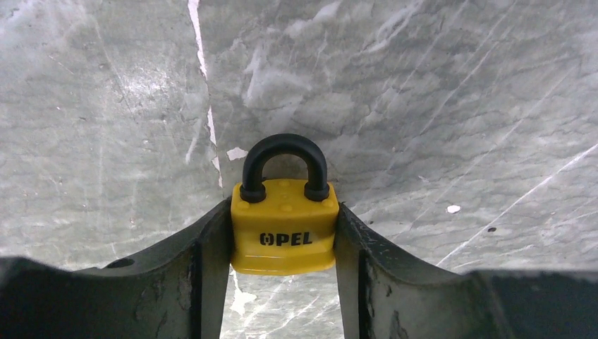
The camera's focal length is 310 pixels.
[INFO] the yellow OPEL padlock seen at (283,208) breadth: 1.7 in.
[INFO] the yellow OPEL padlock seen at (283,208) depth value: 4.8 in.
